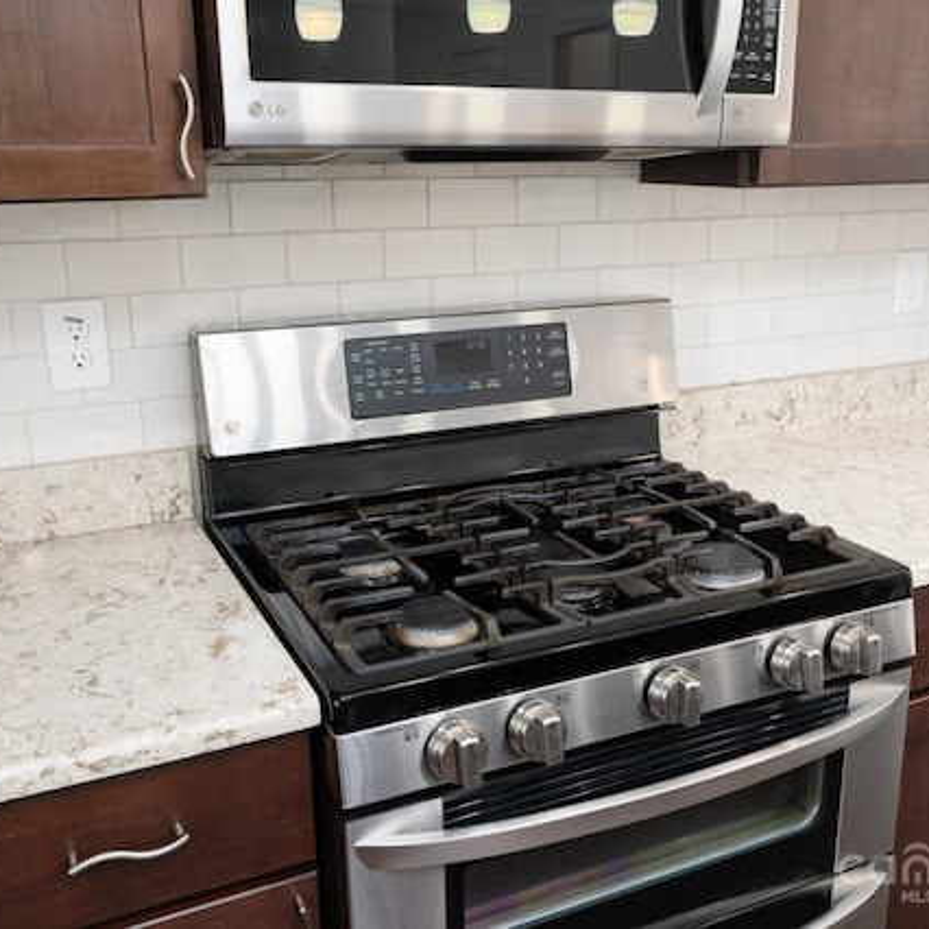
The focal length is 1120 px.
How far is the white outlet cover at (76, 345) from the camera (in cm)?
153.8
